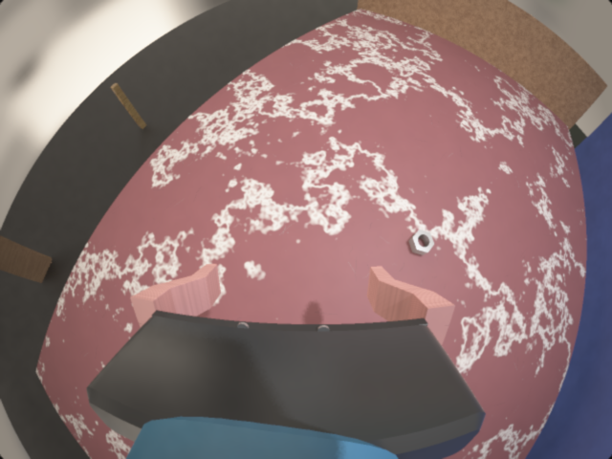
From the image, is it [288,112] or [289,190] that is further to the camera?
[288,112]

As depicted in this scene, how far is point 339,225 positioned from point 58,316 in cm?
50.8

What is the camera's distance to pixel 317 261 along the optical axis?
0.264 metres

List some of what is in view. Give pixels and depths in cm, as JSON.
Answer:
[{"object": "nut", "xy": [426, 239], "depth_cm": 26.2}]

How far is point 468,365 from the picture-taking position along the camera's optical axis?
0.689ft

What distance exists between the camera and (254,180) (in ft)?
0.995

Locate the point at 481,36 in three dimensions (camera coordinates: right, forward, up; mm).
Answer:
(535, 402, 588)

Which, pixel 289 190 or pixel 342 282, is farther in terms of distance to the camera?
pixel 289 190

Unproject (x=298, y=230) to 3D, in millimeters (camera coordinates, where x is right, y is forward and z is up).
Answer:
(-8, 277, -2)

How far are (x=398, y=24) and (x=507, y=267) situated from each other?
0.753 meters

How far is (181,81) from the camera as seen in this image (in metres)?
1.886

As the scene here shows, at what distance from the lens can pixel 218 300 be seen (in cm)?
25.0

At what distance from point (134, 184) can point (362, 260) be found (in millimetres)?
367

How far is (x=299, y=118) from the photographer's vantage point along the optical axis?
34.2 centimetres

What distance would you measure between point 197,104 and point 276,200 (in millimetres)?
1985

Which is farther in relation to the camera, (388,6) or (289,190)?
(388,6)

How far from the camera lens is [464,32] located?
428 mm

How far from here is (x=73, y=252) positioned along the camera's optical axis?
126.6 centimetres
